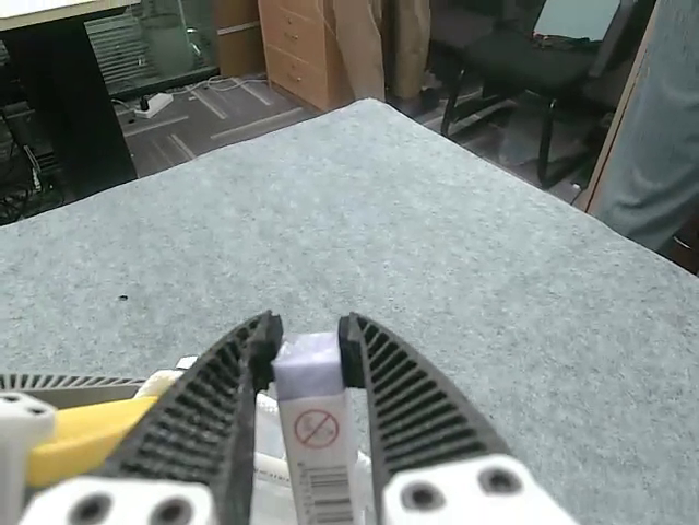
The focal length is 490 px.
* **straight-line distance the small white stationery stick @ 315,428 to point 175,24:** 2163 mm
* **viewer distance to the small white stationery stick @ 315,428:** 123 mm
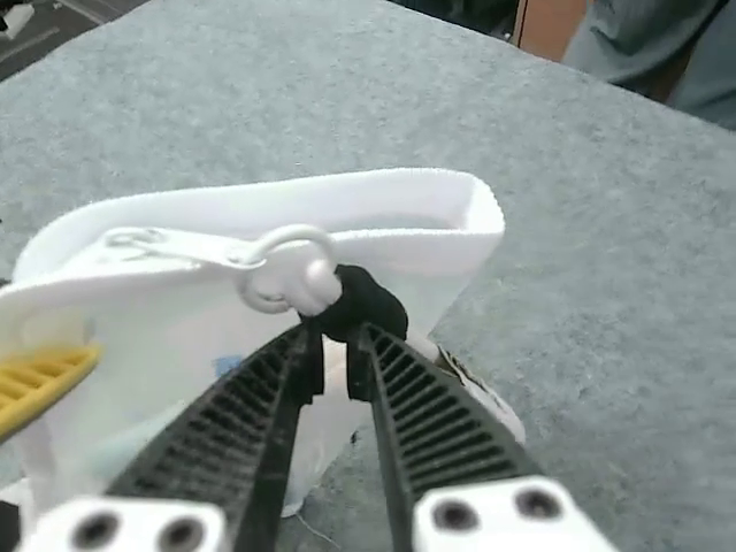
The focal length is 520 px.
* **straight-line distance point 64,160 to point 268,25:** 240 mm
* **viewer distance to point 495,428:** 94 mm
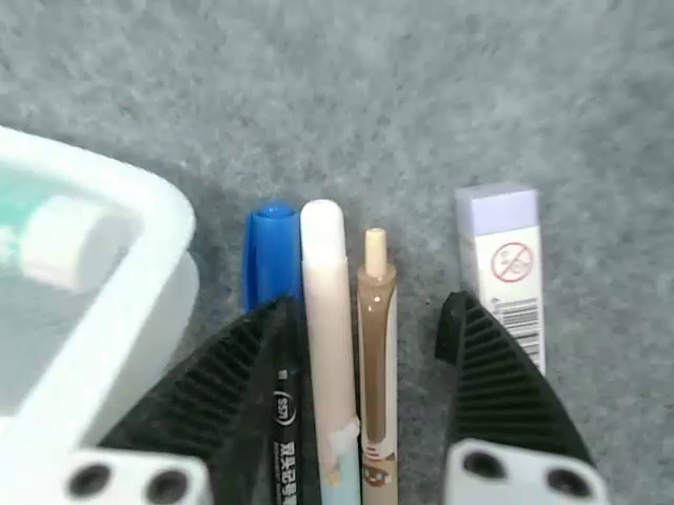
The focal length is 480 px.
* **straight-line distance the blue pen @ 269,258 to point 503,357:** 59 mm
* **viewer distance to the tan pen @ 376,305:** 121 mm
